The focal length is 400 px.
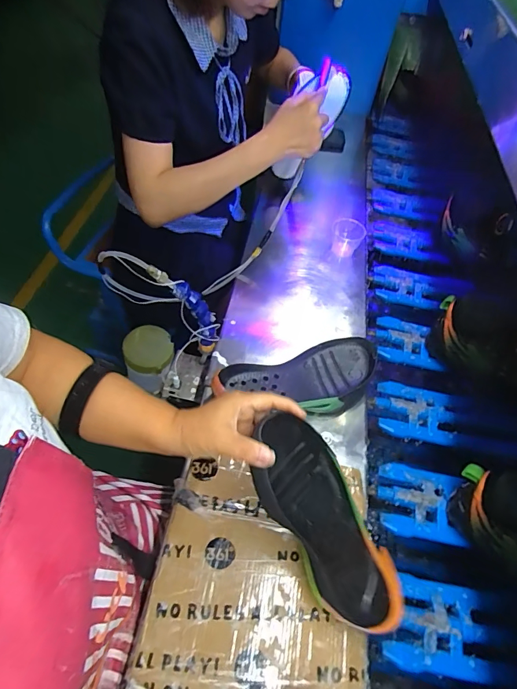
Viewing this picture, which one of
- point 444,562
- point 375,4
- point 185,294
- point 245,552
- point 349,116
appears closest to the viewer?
point 245,552

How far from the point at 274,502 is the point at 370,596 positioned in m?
0.171

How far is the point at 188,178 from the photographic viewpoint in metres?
0.652

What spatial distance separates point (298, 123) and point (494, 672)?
75.4cm

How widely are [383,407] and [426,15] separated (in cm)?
93.7

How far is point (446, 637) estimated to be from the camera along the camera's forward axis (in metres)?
0.468

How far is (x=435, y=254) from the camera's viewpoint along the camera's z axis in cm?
88.5

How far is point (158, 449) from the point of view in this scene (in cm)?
39.9

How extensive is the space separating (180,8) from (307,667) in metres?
0.874

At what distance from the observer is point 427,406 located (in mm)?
645

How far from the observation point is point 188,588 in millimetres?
438

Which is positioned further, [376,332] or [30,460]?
[376,332]

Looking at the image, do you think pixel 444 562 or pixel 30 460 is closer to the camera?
pixel 30 460

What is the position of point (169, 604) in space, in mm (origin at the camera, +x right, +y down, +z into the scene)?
(-94, 275, 427)

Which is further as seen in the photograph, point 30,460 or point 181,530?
point 181,530

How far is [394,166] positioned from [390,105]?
0.283 metres

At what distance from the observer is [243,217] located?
1.038 meters

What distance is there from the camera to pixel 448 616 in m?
0.478

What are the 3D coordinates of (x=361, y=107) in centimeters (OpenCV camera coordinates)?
(30.4, -70.2, 120.0)

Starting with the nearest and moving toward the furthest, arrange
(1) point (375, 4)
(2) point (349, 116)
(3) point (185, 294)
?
1. (3) point (185, 294)
2. (1) point (375, 4)
3. (2) point (349, 116)

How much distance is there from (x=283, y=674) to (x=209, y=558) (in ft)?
0.426

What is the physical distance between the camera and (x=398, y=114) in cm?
121.3

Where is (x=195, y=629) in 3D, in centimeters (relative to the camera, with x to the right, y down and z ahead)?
(-6.5, 29.5, 41.9)
